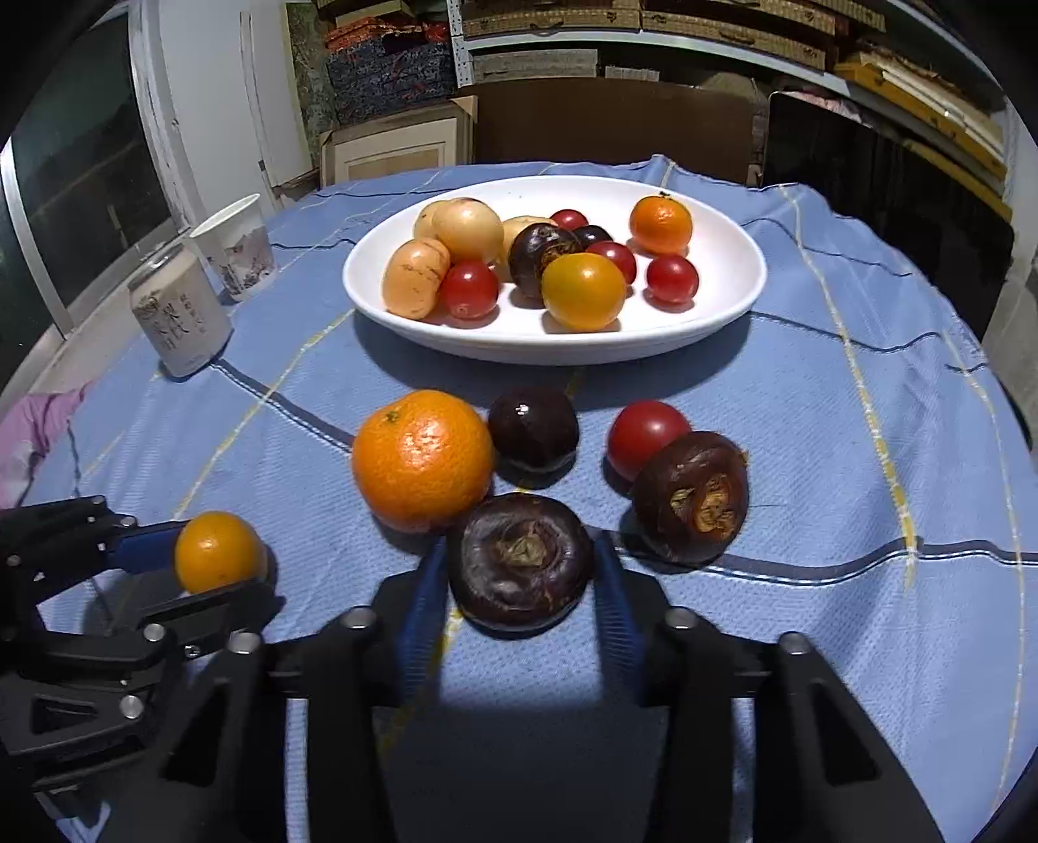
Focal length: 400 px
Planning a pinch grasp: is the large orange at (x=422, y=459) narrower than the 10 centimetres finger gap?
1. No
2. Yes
2
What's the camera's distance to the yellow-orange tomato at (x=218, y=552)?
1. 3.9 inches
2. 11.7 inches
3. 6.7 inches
1
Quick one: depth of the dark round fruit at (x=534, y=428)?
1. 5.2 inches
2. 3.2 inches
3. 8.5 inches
1
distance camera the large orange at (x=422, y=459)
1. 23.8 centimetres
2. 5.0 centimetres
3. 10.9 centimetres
3
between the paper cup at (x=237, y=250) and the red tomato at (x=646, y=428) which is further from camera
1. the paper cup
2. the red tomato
1
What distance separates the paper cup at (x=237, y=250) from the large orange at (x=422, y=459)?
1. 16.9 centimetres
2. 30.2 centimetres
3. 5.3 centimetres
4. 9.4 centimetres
2
